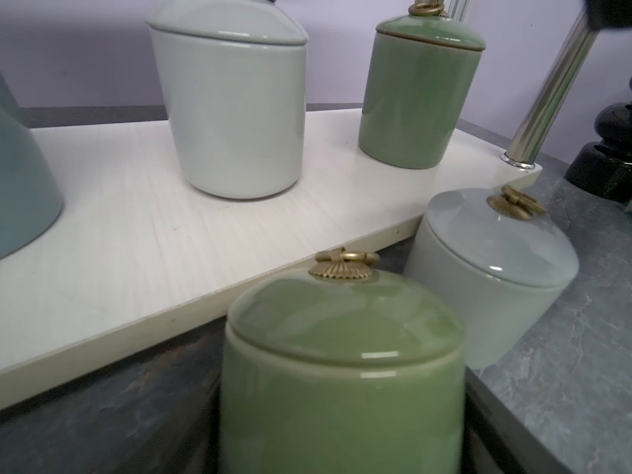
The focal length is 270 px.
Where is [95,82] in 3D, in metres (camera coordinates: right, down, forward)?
(-0.347, -0.229, 0.440)

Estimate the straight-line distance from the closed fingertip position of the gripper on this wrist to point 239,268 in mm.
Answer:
58

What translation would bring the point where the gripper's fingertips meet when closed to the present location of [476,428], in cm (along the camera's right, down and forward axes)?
(4.0, 0.1, -2.3)

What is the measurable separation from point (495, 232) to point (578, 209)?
337mm

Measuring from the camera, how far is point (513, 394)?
0.492 feet

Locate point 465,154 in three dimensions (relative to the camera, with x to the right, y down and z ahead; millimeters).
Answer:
(146, -75, 249)

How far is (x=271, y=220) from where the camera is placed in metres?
0.146

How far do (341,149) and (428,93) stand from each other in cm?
7.7

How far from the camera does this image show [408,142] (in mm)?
201

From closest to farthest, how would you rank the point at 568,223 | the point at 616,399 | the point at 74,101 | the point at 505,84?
1. the point at 616,399
2. the point at 568,223
3. the point at 74,101
4. the point at 505,84

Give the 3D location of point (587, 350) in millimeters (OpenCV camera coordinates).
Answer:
(190, 74, 176)

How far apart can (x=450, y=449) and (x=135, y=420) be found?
0.451 ft

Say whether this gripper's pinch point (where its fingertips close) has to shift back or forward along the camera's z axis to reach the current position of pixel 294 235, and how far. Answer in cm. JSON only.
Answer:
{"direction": "forward", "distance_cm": 4.2}

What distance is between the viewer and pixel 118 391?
13.8 cm

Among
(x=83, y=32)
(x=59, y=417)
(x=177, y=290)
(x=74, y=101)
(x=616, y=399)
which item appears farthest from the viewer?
(x=74, y=101)

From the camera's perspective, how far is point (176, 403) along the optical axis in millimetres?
136

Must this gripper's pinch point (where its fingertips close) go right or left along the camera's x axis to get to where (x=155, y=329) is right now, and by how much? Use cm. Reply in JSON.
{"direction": "left", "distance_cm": 6.4}

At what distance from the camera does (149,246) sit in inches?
4.84

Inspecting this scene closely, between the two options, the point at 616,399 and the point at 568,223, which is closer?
the point at 616,399

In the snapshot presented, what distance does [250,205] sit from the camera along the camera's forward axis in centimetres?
15.3

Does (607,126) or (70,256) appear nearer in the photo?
(70,256)

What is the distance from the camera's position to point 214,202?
0.499ft

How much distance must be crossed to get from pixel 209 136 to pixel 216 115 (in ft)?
0.036

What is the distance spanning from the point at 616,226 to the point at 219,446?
0.467m

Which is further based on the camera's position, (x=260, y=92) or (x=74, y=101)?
(x=74, y=101)

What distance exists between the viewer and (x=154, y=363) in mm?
149

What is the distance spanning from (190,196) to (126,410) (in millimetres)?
102
